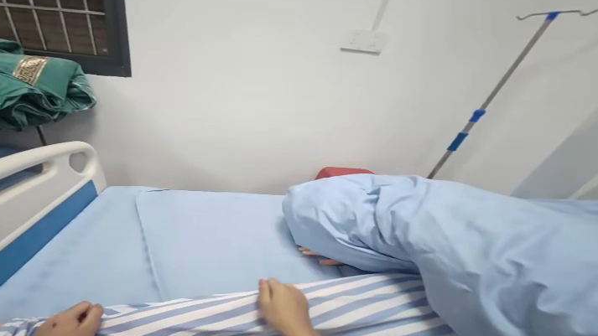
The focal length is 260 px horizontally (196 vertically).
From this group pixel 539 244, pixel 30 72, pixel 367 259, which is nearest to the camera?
pixel 539 244

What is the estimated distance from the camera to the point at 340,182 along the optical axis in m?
0.711

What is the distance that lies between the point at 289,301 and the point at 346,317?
0.409ft

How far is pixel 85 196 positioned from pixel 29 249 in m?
0.282

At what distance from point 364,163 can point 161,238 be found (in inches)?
45.32

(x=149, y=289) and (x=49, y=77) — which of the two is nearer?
(x=149, y=289)

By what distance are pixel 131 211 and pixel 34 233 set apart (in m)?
0.257

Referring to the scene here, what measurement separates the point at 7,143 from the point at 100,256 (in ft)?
4.266

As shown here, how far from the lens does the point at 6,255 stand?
0.374 meters

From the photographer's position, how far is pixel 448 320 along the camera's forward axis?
41.5cm

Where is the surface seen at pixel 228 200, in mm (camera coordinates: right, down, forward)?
(-251, 150, 887)

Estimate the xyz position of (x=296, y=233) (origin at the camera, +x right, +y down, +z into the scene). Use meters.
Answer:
(-0.007, 0.237, 0.704)

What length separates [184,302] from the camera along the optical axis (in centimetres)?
37.0

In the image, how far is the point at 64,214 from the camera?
1.899 feet

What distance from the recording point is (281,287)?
399mm

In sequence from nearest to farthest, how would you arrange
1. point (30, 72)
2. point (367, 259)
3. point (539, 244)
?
point (539, 244) → point (367, 259) → point (30, 72)

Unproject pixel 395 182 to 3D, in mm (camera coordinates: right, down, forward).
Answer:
(207, 48, 668)

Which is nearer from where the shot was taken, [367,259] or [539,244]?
[539,244]

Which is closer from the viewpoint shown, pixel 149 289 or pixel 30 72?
pixel 149 289

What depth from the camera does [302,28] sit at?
1.216 meters

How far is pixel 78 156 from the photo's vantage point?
31.88 inches

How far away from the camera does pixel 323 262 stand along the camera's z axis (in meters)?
0.681

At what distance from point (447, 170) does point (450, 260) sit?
1217 millimetres
